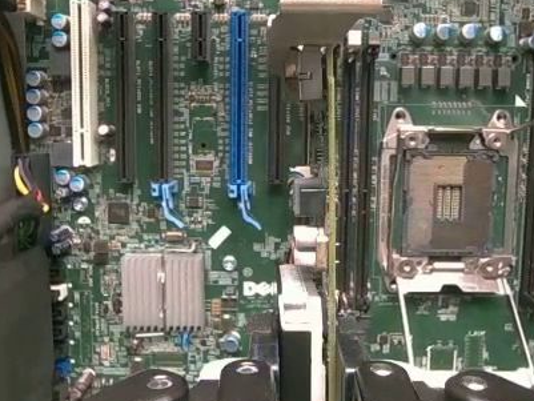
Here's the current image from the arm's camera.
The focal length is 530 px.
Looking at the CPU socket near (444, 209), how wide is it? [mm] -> About 76 mm across.
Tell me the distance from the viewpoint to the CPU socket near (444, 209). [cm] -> About 29.1 cm from the camera.
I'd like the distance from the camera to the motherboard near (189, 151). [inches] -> The depth is 11.3 in.
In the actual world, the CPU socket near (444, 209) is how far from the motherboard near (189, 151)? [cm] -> I'd say 14.4 cm.
